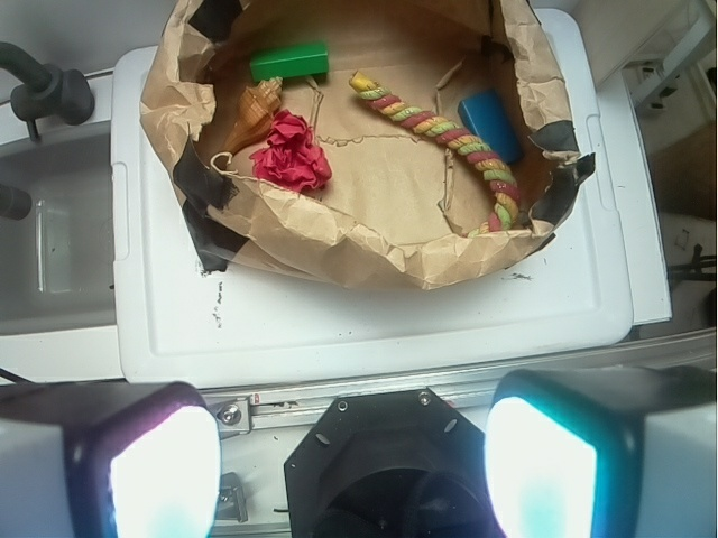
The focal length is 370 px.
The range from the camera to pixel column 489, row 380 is 10.9 inches.
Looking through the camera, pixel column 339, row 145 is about 11.9 inches away.
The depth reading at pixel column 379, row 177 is 11.8 inches.
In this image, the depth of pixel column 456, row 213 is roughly 11.5 inches.
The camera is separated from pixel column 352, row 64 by 12.2 inches.
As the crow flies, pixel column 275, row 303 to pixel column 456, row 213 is 6.2 inches.
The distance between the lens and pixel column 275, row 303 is 11.1 inches.
